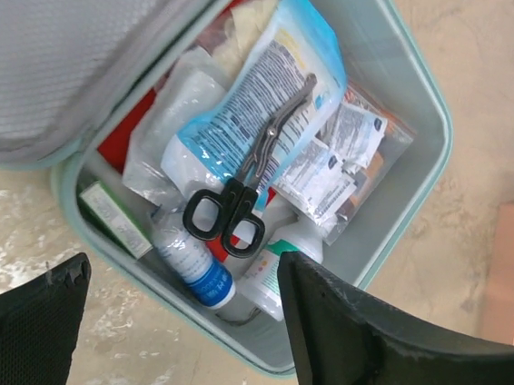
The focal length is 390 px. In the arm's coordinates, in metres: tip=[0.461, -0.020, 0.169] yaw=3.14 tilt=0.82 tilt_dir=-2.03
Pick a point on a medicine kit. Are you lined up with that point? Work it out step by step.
Medicine kit: at (25, 65)
Where the gripper would land, going straight down: (123, 215)
Error right in the picture ≈ -0.053 m
Error up in the picture ≈ 0.079 m
Picture right, in the arm's axes = (cos(yaw), sin(yaw)) = (cos(3.14), sin(3.14)) = (-1.000, 0.002)
Picture up, in the arm's axes = (-sin(yaw), cos(yaw)) = (-0.002, -1.000)
Move = error right · picture right + error up · picture up = -0.053 · (-1.000, 0.002) + 0.079 · (-0.002, -1.000) = (0.053, -0.079) m
Target = tip + move = (0.461, -0.020) + (0.053, -0.079) = (0.514, -0.099) m
Length of the move = √(0.053² + (-0.079)²) = 0.095 m
Lined up (within 0.02 m)? 0.095 ≥ 0.02, so no
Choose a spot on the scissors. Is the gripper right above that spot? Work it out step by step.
Scissors: at (233, 200)
Where the gripper would land, going straight down: (123, 215)
Error right in the picture ≈ 0.073 m
Error up in the picture ≈ 0.007 m
Picture right, in the arm's axes = (cos(yaw), sin(yaw)) = (cos(3.14), sin(3.14)) = (-1.000, 0.002)
Picture up, in the arm's axes = (-sin(yaw), cos(yaw)) = (-0.002, -1.000)
Move = error right · picture right + error up · picture up = 0.073 · (-1.000, 0.002) + 0.007 · (-0.002, -1.000) = (-0.073, -0.007) m
Target = tip + move = (0.461, -0.020) + (-0.073, -0.007) = (0.388, -0.027) m
Length of the move = √((-0.073)² + (-0.007)²) = 0.073 m
Lined up (within 0.02 m)? 0.073 ≥ 0.02, so no
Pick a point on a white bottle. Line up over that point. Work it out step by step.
White bottle: at (298, 236)
Where the gripper would land, going straight down: (123, 215)
Error right in the picture ≈ 0.139 m
Error up in the picture ≈ -0.027 m
Picture right, in the arm's axes = (cos(yaw), sin(yaw)) = (cos(3.14), sin(3.14)) = (-1.000, 0.002)
Picture up, in the arm's axes = (-sin(yaw), cos(yaw)) = (-0.002, -1.000)
Move = error right · picture right + error up · picture up = 0.139 · (-1.000, 0.002) + (-0.027) · (-0.002, -1.000) = (-0.139, 0.027) m
Target = tip + move = (0.461, -0.020) + (-0.139, 0.027) = (0.322, 0.007) m
Length of the move = √((-0.139)² + 0.027²) = 0.142 m
Lined up before the move (within 0.02 m)? 0.142 ≥ 0.02, so no
